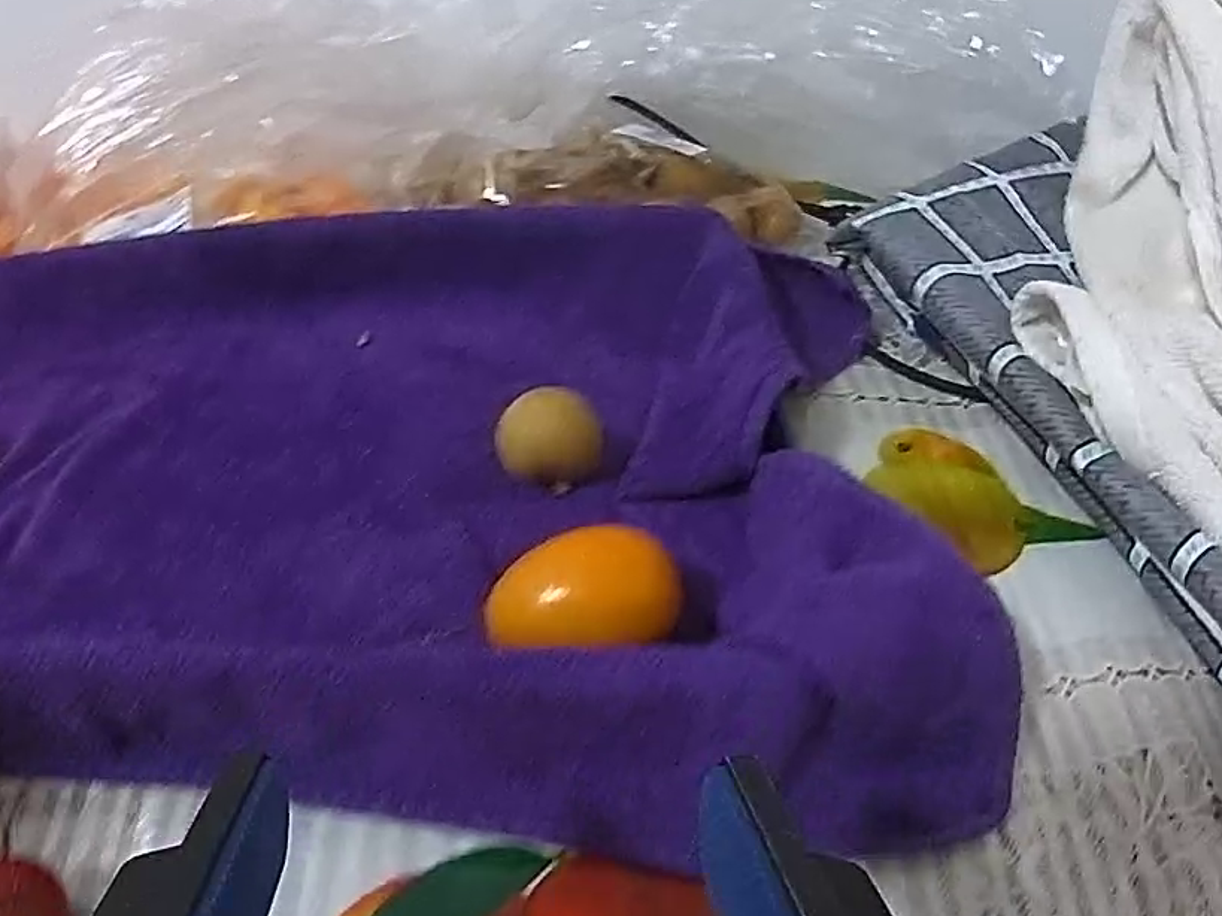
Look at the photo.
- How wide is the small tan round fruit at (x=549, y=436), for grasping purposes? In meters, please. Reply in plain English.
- The estimated width of the small tan round fruit at (x=549, y=436) is 0.028 meters.
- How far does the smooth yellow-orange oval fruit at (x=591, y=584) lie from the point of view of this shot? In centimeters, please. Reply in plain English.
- Looking through the camera, the smooth yellow-orange oval fruit at (x=591, y=584) is about 18.9 centimeters away.
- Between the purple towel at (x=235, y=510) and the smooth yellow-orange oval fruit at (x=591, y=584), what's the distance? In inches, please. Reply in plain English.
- The distance of the purple towel at (x=235, y=510) from the smooth yellow-orange oval fruit at (x=591, y=584) is about 4.5 inches.
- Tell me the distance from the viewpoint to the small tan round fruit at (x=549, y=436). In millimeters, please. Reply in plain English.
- Measured from the camera, the small tan round fruit at (x=549, y=436) is 239 millimeters away.
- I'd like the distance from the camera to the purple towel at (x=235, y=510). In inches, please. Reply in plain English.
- The camera is separated from the purple towel at (x=235, y=510) by 10.0 inches.
